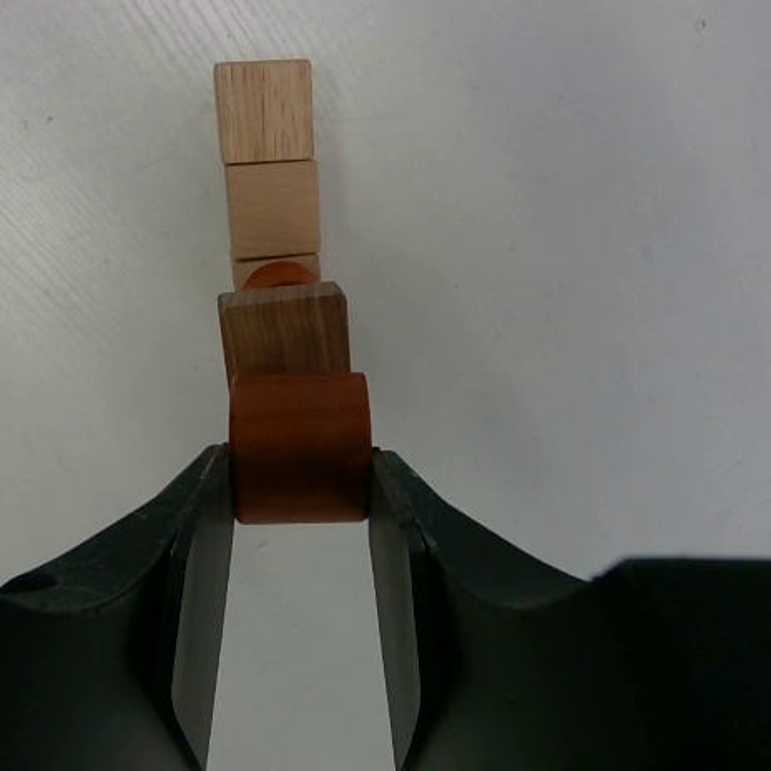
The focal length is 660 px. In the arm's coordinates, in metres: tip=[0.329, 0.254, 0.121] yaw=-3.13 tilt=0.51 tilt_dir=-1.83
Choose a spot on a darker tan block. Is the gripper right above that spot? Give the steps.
Darker tan block: at (283, 329)
Spot straight below the gripper: (300, 460)
Offset right in the image ~ -0.003 m
Offset up in the image ~ 0.029 m
Image right, in the arm's axes = (cos(yaw), sin(yaw)) = (cos(-3.13), sin(-3.13)) = (-1.000, -0.012)
Image up, in the arm's axes = (-sin(yaw), cos(yaw)) = (0.012, -1.000)
Move = offset right * image right + offset up * image up = -0.003 * (-1.000, -0.012) + 0.029 * (0.012, -1.000) = (0.003, -0.029) m
Goal = tip + move = (0.329, 0.254) + (0.003, -0.029) = (0.332, 0.225) m
Length of the move = sqrt(0.003**2 + (-0.029)**2) = 0.029 m
Lined up (within 0.02 m)? 0.029 >= 0.02, so no
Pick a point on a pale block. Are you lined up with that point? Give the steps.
Pale block: at (273, 206)
Spot straight below the gripper: (300, 460)
Offset right in the image ~ 0.004 m
Offset up in the image ~ 0.047 m
Image right, in the arm's axes = (cos(yaw), sin(yaw)) = (cos(-3.13), sin(-3.13)) = (-1.000, -0.012)
Image up, in the arm's axes = (-sin(yaw), cos(yaw)) = (0.012, -1.000)
Move = offset right * image right + offset up * image up = 0.004 * (-1.000, -0.012) + 0.047 * (0.012, -1.000) = (-0.003, -0.047) m
Goal = tip + move = (0.329, 0.254) + (-0.003, -0.047) = (0.326, 0.207) m
Length of the move = sqrt((-0.003)**2 + (-0.047)**2) = 0.047 m
Lined up (within 0.02 m)? 0.047 >= 0.02, so no
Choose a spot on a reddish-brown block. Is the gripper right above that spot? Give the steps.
Reddish-brown block: at (299, 422)
Spot straight below the gripper: (300, 460)
Offset right in the image ~ -0.001 m
Offset up in the image ~ 0.014 m
Image right, in the arm's axes = (cos(yaw), sin(yaw)) = (cos(-3.13), sin(-3.13)) = (-1.000, -0.012)
Image up, in the arm's axes = (-sin(yaw), cos(yaw)) = (0.012, -1.000)
Move = offset right * image right + offset up * image up = -0.001 * (-1.000, -0.012) + 0.014 * (0.012, -1.000) = (0.001, -0.014) m
Goal = tip + move = (0.329, 0.254) + (0.001, -0.014) = (0.330, 0.240) m
Length of the move = sqrt(0.001**2 + (-0.014)**2) = 0.014 m
Lined up (within 0.02 m)? 0.014 < 0.02, so yes
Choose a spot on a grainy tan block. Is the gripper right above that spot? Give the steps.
Grainy tan block: at (265, 110)
Spot straight below the gripper: (300, 460)
Offset right in the image ~ 0.002 m
Offset up in the image ~ 0.076 m
Image right, in the arm's axes = (cos(yaw), sin(yaw)) = (cos(-3.13), sin(-3.13)) = (-1.000, -0.012)
Image up, in the arm's axes = (-sin(yaw), cos(yaw)) = (0.012, -1.000)
Move = offset right * image right + offset up * image up = 0.002 * (-1.000, -0.012) + 0.076 * (0.012, -1.000) = (-0.001, -0.076) m
Goal = tip + move = (0.329, 0.254) + (-0.001, -0.076) = (0.328, 0.178) m
Length of the move = sqrt((-0.001)**2 + (-0.076)**2) = 0.076 m
Lined up (within 0.02 m)? 0.076 >= 0.02, so no
